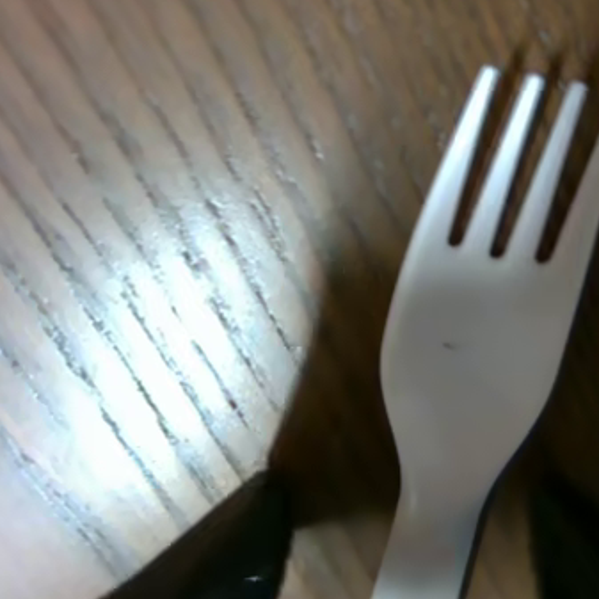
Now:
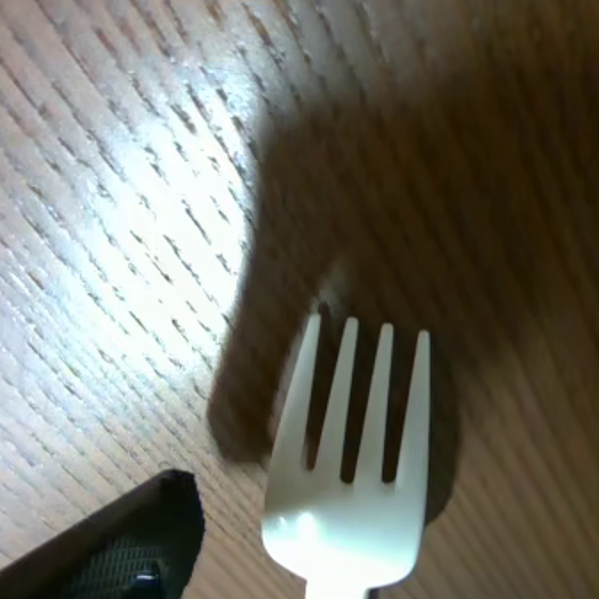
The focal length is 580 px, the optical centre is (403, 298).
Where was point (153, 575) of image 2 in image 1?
on the gripper
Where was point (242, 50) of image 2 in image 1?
out of view
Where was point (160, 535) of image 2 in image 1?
on the gripper
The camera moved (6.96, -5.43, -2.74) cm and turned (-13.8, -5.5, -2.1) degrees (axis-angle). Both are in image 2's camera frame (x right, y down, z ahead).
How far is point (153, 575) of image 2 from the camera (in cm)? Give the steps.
Same point in image 1: it moves with the camera, so can't triangulate
Depth by eye ≈ 8.3 cm
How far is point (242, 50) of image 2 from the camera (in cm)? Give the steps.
Same point in image 1: out of view, so can't triangulate
Depth by eye ≈ 6.6 cm
